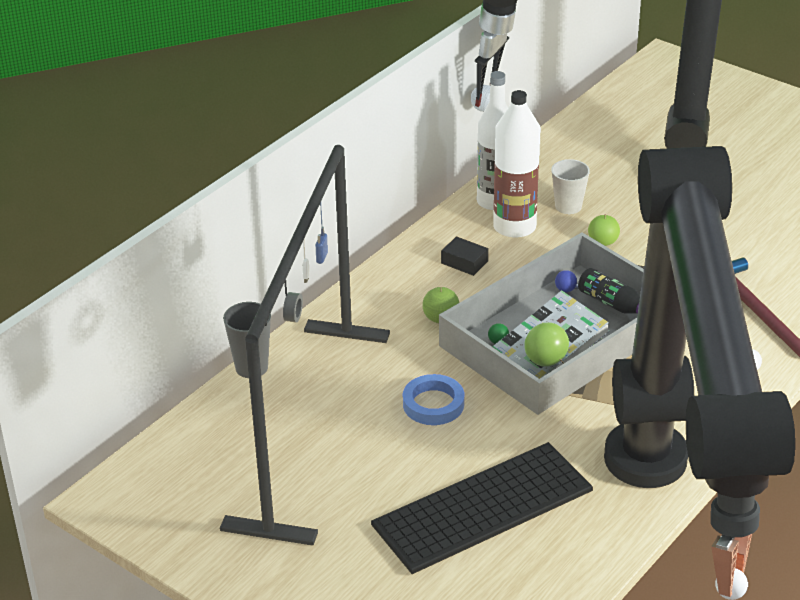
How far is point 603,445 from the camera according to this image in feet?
9.685

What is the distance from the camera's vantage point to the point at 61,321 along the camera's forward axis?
2798 mm

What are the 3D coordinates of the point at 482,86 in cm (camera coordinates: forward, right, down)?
(349.0, 17.0, -44.0)

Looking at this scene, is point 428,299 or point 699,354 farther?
point 428,299

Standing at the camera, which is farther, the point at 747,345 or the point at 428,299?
the point at 428,299

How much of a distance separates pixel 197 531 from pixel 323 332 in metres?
0.540

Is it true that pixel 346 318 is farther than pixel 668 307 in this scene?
Yes

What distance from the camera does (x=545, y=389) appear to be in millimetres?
2991

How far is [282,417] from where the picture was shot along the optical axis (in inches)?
118.95

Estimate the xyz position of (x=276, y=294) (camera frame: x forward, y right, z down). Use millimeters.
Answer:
(2619, -191, -9)

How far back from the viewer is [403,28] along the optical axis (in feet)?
17.467

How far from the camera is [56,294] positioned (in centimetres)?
276.9

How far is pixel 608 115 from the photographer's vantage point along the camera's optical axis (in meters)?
3.790

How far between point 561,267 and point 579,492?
60.5cm

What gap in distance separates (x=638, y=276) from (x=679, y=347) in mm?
547

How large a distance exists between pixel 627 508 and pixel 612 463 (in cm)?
8.6

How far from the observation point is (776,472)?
2.171m
